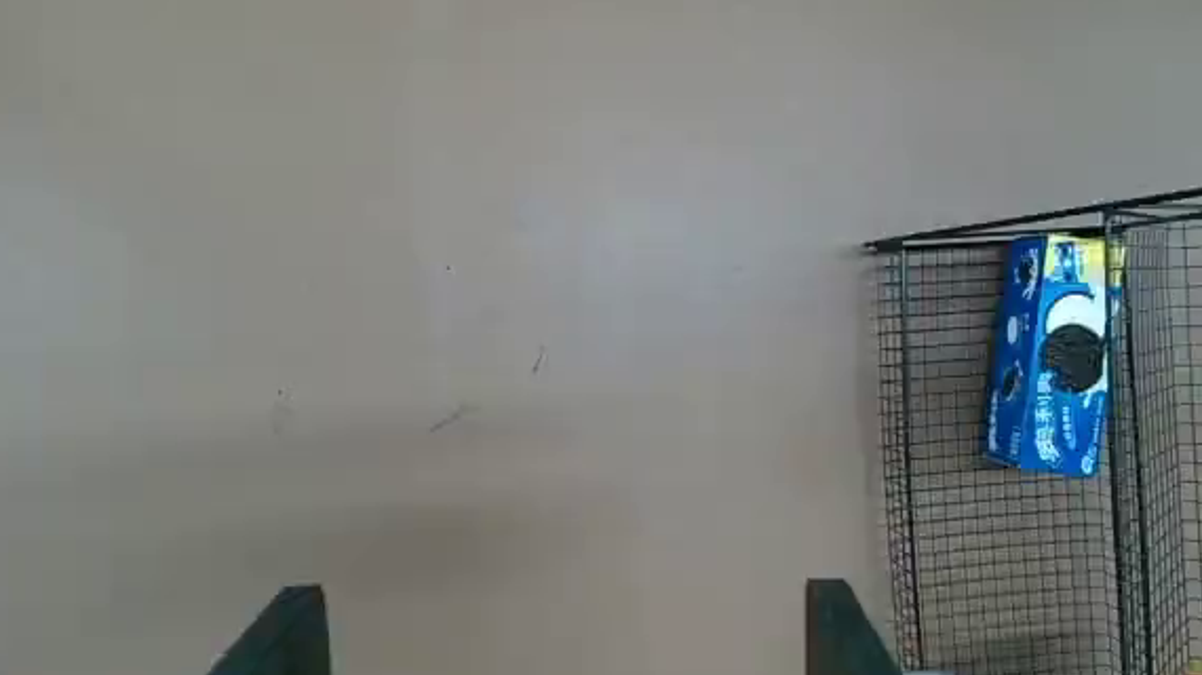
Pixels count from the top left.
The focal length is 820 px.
1. Estimate depth: the box at (1049, 357). In millimetres, please.
590 millimeters
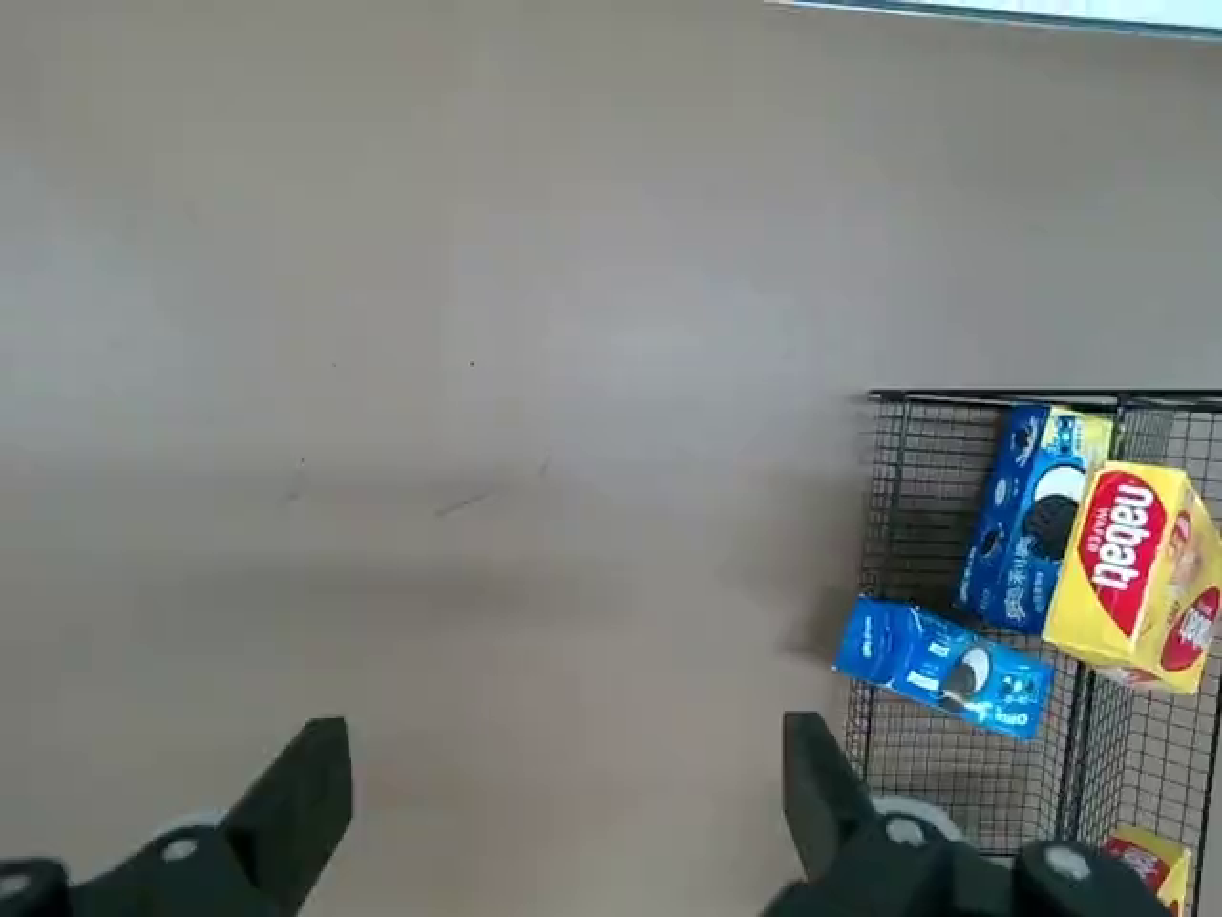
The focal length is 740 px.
2. Estimate depth: the box at (902, 648). In millimetres, please.
500 millimeters
